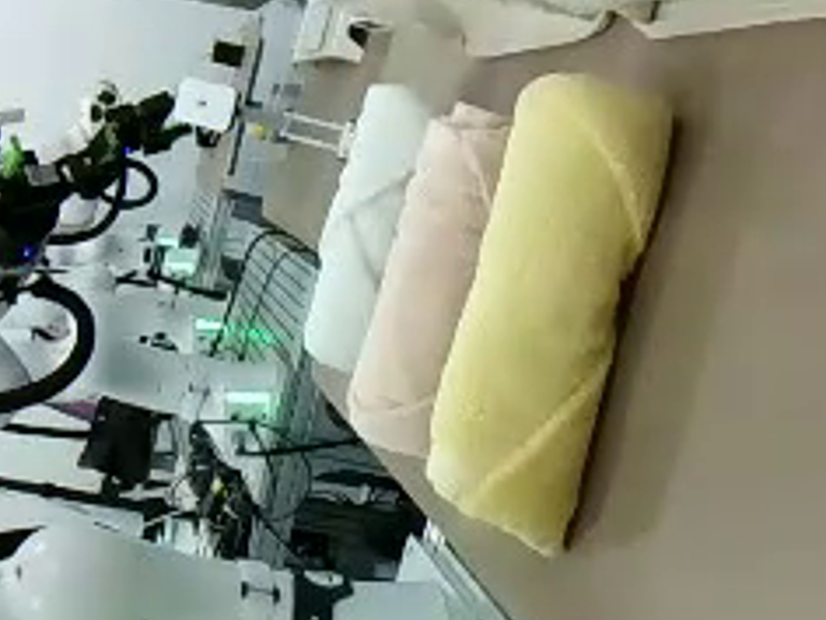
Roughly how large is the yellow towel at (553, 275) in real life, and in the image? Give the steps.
True size ≈ 21.0 cm
Opposite edges: (488, 519), (606, 83)
Apparent size = √((606 − 488)² + (519 − 83)²) = 452 px
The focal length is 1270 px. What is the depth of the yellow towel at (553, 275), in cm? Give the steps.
Distance = focal length × true size ÷ apparent size = 1270 × 21.0 ÷ 452 = 59.0 cm
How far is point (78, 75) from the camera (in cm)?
466.8
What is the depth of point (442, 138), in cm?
74.5
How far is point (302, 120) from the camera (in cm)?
256.1
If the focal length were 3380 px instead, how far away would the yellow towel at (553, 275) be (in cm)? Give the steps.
Distance = focal length × true size ÷ apparent size = 3380 × 21.0 ÷ 452 = 157.0 cm
